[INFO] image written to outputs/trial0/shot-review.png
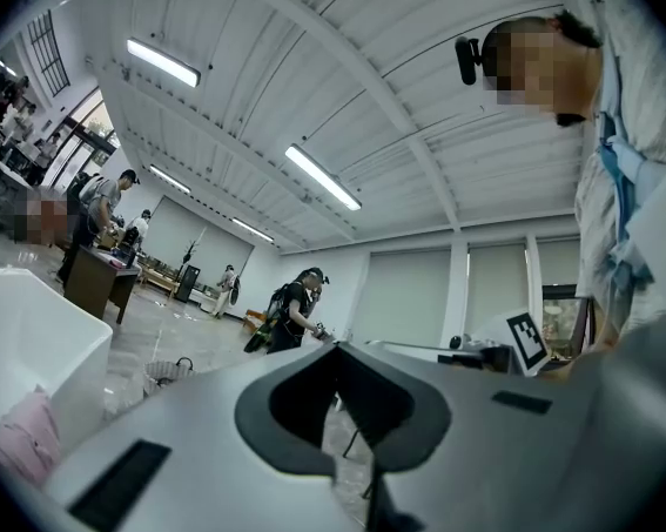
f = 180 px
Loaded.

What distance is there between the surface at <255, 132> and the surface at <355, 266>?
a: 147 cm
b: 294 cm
b

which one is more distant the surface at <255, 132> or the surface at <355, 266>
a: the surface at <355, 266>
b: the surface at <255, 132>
a

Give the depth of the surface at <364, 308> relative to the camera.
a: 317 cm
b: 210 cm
a

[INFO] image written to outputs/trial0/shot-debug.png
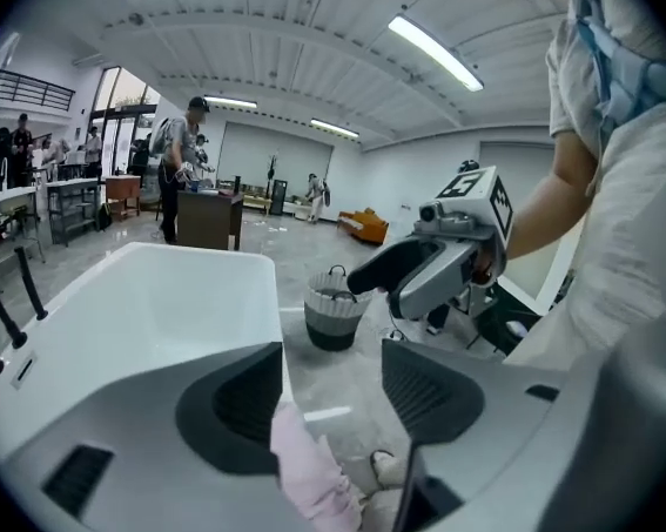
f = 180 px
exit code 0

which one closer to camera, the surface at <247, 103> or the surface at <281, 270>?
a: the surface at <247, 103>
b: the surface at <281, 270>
b

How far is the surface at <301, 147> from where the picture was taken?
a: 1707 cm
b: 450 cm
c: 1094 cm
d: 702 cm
b

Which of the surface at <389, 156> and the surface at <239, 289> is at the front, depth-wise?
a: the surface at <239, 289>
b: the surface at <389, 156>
a

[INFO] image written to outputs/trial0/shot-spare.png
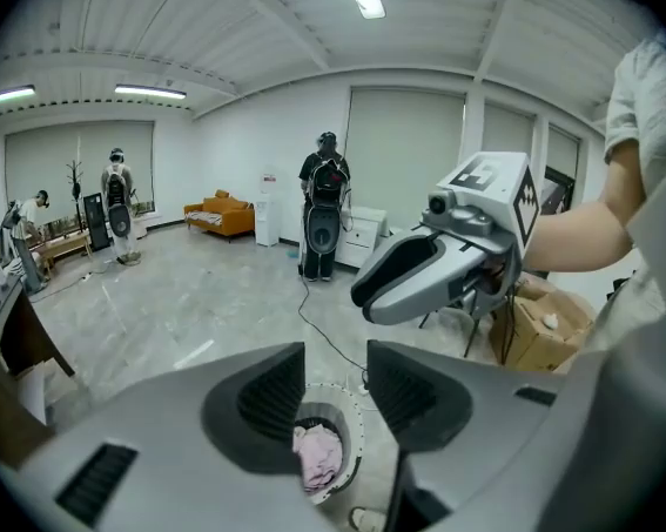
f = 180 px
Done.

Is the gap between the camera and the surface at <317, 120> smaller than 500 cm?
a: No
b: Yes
b

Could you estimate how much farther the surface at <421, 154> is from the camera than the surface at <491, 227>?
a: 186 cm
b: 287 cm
a

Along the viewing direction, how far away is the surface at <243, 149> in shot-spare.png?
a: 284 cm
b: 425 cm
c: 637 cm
a

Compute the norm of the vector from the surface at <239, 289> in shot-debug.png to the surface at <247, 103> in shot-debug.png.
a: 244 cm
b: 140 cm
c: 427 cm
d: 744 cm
c

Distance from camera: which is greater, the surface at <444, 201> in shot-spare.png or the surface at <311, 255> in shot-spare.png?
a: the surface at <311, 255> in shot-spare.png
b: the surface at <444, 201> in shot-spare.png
a

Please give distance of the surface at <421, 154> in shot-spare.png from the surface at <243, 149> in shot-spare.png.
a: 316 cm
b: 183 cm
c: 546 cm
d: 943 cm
a

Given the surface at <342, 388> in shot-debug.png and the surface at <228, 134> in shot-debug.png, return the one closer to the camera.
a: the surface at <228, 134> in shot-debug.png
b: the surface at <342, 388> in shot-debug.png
b

